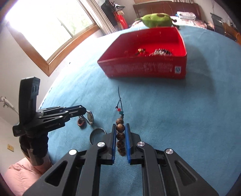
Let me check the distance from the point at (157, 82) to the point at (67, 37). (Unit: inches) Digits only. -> 70.6
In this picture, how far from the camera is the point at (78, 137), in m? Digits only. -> 0.225
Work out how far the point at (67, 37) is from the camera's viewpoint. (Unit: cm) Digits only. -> 113.9
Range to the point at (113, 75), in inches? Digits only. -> 10.9
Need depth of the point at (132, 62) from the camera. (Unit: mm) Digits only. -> 204
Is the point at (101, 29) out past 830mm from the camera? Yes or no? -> yes
